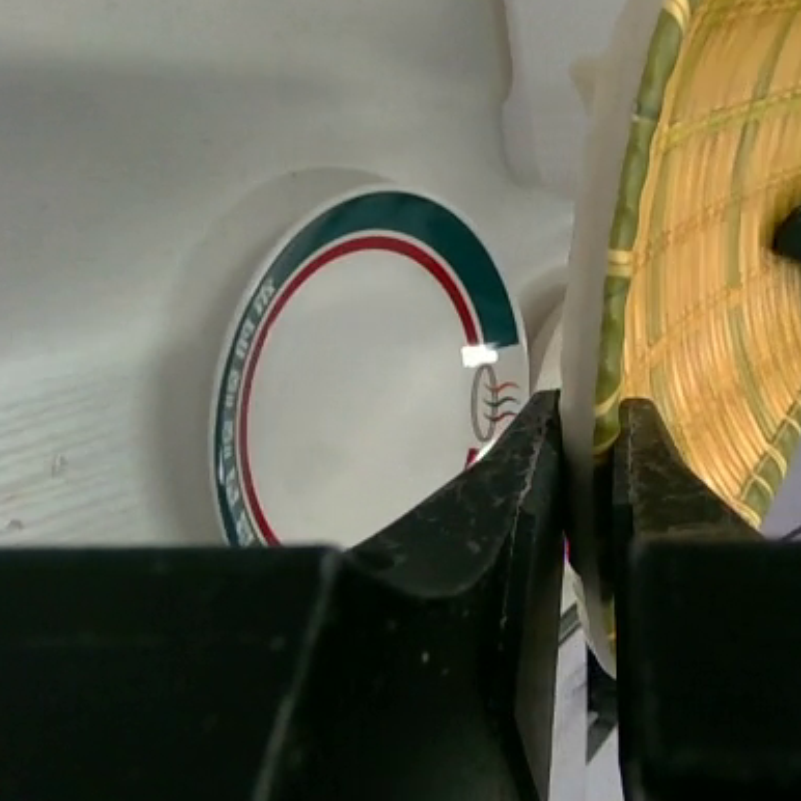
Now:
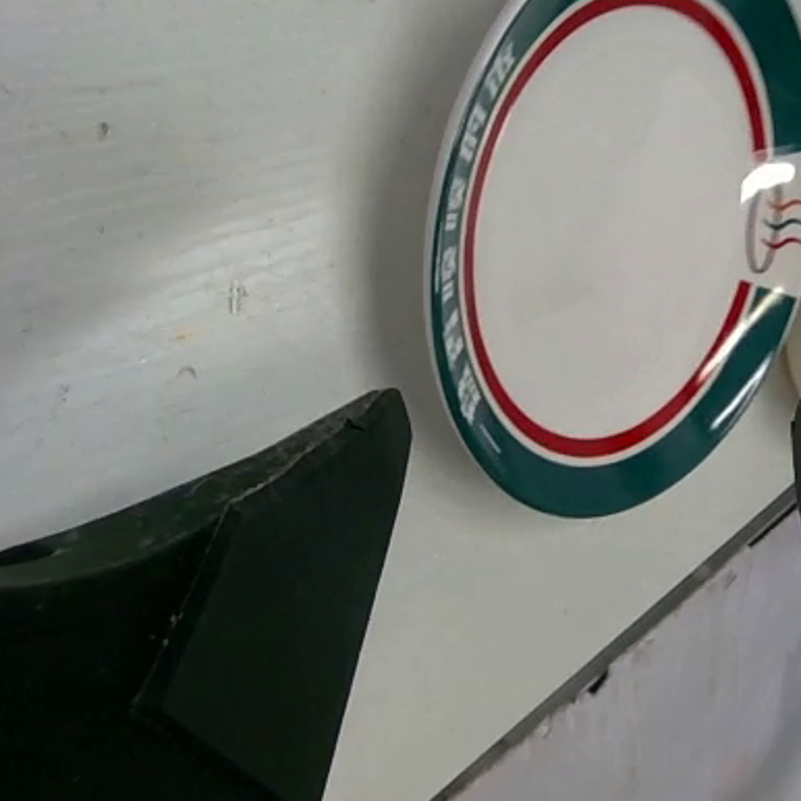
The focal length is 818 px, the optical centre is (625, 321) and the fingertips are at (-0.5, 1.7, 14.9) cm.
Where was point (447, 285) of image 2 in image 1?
[226, 448]
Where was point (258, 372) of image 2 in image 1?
[71, 524]
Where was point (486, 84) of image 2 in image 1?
[254, 305]
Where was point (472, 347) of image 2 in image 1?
[246, 498]
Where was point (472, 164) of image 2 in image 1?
[244, 361]
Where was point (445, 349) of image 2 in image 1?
[225, 495]
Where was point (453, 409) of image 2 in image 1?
[232, 542]
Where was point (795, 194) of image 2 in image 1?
[506, 377]
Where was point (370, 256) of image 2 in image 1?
[164, 436]
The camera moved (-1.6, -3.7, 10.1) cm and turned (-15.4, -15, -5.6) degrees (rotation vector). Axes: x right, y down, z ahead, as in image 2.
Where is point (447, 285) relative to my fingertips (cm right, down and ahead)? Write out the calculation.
Same point in image 1: (226, 448)
Lens distortion: small
With the camera's turn undone = (226, 448) rotated by (15.4, 15, 5.6) degrees = (468, 198)
Parallax in y = 198 - 285 = -87 px
Pixels from centre = 198 - 321 = -123 px
Depth = (focal length * move down - pixels from centre * move ahead) / parallax = (818 * (-3.7) - (-123) * 10.1) / (-87) = (-3026.6 - (-1242.3)) / (-87) = -1784.3 / (-87) = 20.5 cm
Right of the camera = (x - centre x) * depth / focal length = (447 - 625) * 20.5 / 818 = -4.5 cm
Down from the camera = (y - centre y) * depth / focal length = (285 - 321) * 20.5 / 818 = -0.9 cm
Offset = (right, down, depth) - fingertips = (-4.5, -0.9, 20.5) - (-0.5, 1.7, 14.9) = (-4.0, -2.6, 5.6) cm
Between the fingers? no
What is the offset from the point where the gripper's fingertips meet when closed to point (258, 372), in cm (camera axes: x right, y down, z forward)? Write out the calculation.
Same point in image 1: (71, 524)
Lens distortion: small
With the camera's turn undone = (71, 524) rotated by (15.4, 15, 5.6) degrees = (345, 251)
Parallax in y = 251 - 372 = -121 px
Pixels from centre = 251 - 321 = -70 px
Depth = (focal length * move down - pixels from centre * move ahead) / parallax = (818 * (-3.7) - (-70) * 10.1) / (-121) = (-3026.6 - (-707)) / (-121) = -2319.6 / (-121) = 19.2 cm
Right of the camera = (x - centre x) * depth / focal length = (258 - 625) * 19.2 / 818 = -8.6 cm
Down from the camera = (y - centre y) * depth / focal length = (372 - 321) * 19.2 / 818 = 1.2 cm
Offset = (right, down, depth) - fingertips = (-8.6, 1.2, 19.2) - (-0.5, 1.7, 14.9) = (-8.1, -0.5, 4.3) cm
Between the fingers? no
